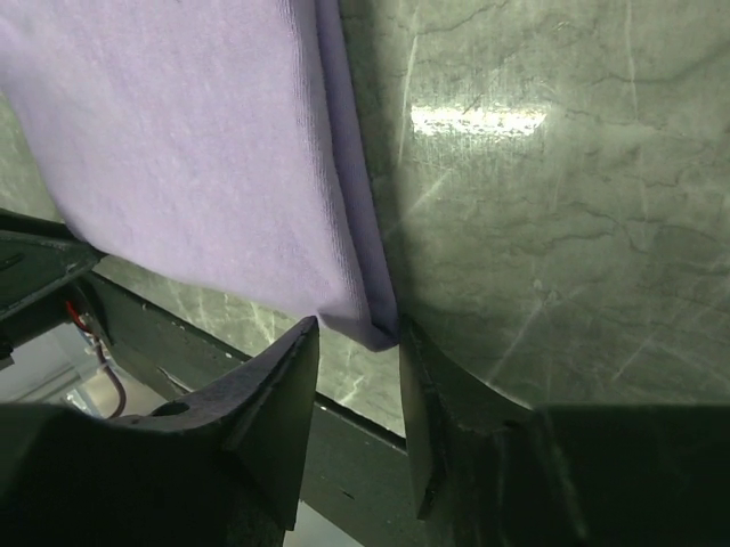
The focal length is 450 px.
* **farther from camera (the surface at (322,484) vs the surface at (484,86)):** The surface at (322,484)
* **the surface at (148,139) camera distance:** 7 inches
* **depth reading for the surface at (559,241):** 4 inches
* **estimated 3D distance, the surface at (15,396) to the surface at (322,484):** 27 inches
